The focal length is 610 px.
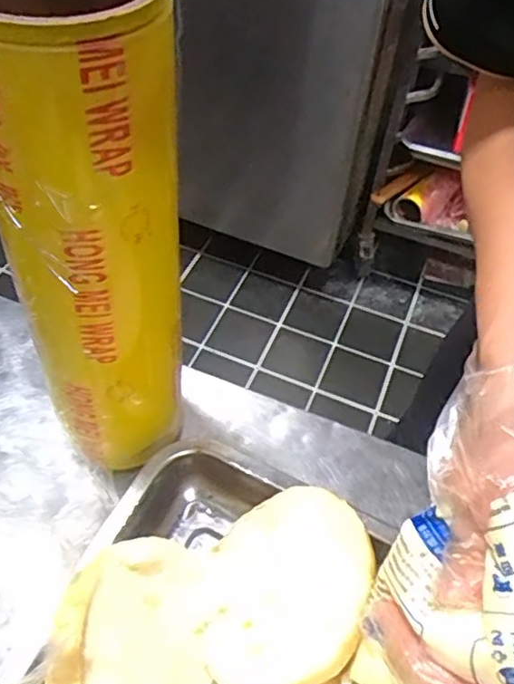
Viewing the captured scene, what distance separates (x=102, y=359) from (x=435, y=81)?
1.267 metres

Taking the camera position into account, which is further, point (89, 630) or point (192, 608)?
point (192, 608)

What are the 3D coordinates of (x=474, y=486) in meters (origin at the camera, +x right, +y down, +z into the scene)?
(0.098, 0.065, 0.283)

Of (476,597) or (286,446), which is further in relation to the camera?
(286,446)

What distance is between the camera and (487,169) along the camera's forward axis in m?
0.355

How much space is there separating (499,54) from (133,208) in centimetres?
20.9

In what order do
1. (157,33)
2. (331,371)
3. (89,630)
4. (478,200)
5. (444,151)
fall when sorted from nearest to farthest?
(157,33)
(89,630)
(478,200)
(444,151)
(331,371)

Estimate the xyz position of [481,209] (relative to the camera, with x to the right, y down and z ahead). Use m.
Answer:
(0.130, -0.077, 0.356)

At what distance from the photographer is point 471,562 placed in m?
0.289

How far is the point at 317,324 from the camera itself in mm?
1580

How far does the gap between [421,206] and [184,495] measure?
116.5 cm

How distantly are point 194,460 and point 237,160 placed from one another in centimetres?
141.4

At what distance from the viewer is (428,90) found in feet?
4.389

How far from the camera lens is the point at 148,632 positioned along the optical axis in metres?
0.343

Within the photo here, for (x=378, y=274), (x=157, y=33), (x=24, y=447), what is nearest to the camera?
(x=157, y=33)

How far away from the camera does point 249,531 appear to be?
38.4 centimetres

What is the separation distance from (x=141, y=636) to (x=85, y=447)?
0.126m

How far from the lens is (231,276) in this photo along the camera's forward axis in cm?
164.4

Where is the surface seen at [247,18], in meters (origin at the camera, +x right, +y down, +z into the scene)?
(-0.020, -0.727, 1.341)

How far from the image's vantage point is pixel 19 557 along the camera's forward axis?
1.227 feet

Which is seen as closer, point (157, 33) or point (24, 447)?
point (157, 33)

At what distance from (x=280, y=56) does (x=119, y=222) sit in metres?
1.490

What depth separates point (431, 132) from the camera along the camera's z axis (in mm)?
1376
